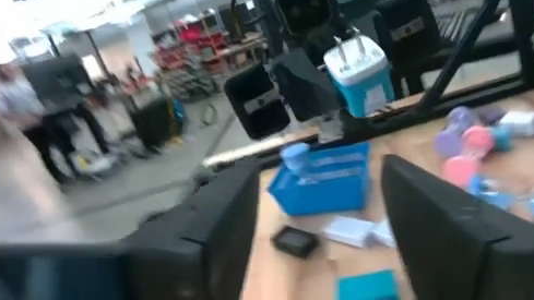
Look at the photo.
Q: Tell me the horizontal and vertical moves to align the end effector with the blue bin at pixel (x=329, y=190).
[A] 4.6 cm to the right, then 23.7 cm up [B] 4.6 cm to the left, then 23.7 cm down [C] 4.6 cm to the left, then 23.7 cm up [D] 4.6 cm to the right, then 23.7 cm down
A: [D]
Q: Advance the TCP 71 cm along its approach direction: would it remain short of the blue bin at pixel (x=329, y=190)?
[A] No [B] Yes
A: [A]
